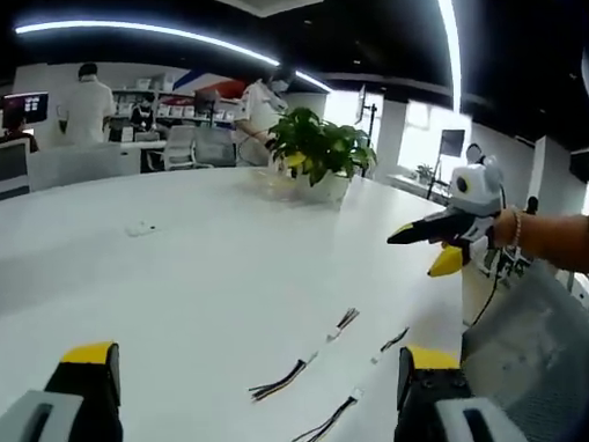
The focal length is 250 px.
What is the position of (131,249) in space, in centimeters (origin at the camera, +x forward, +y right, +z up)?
(35.8, -28.4, -4.7)

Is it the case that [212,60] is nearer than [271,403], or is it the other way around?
[271,403]

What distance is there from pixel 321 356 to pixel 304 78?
19.643 feet

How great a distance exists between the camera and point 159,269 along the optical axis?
0.330 metres

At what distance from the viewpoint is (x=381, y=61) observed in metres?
3.774

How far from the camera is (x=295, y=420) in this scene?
0.161 m

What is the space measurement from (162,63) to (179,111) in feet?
4.438

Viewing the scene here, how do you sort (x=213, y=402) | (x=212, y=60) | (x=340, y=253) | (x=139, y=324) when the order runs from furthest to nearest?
(x=212, y=60) > (x=340, y=253) > (x=139, y=324) > (x=213, y=402)

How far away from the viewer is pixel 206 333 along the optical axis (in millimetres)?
238

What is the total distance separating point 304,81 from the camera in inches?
207.24

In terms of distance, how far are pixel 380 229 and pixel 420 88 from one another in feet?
16.650

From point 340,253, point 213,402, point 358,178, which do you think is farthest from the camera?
point 358,178

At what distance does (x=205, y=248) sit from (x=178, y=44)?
17.308ft

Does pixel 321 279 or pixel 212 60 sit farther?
pixel 212 60

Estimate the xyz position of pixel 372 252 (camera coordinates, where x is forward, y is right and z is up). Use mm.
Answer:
(539, 179, -70)

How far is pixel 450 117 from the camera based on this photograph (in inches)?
157.20

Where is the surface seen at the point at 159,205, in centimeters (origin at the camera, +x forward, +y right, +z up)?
(58.5, -36.1, 4.6)

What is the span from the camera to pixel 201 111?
11.921ft

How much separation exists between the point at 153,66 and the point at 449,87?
643.8 centimetres

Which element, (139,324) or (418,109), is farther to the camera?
(418,109)

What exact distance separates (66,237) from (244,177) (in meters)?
0.845

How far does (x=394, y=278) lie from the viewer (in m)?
0.443

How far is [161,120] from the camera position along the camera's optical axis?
4.720 metres
